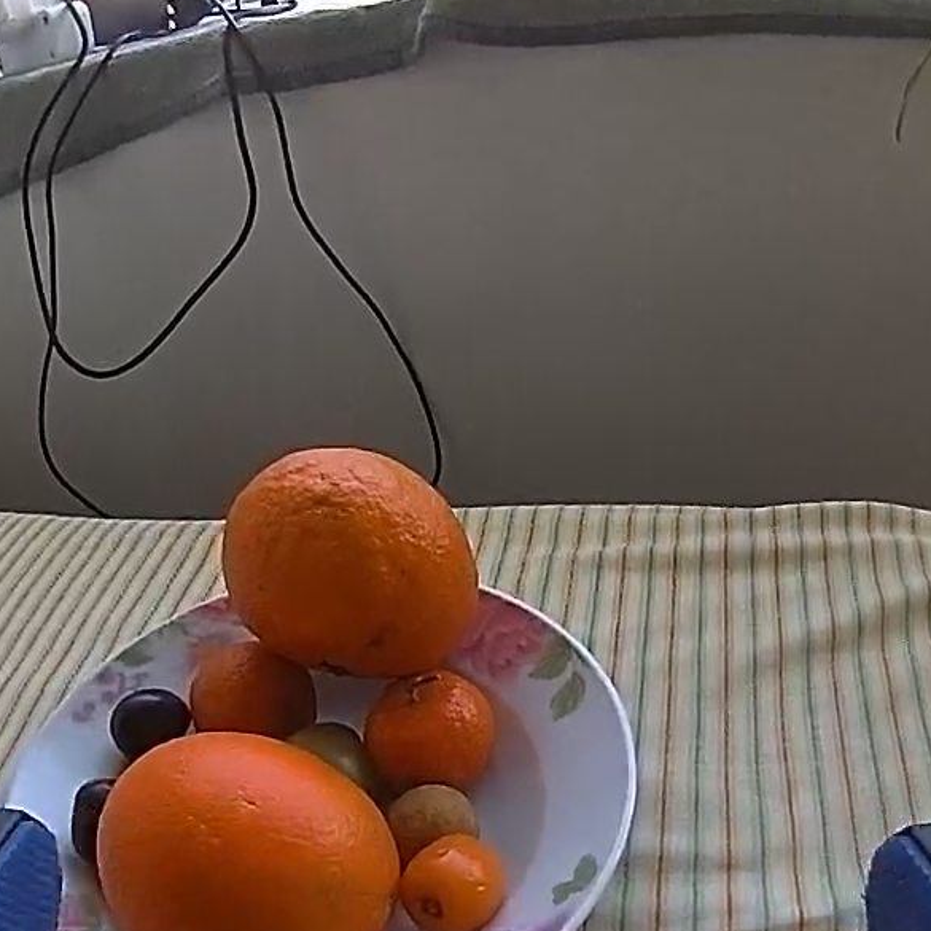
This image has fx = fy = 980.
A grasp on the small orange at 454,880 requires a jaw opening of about 2.5 centimetres.
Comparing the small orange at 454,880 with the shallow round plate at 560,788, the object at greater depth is the shallow round plate.
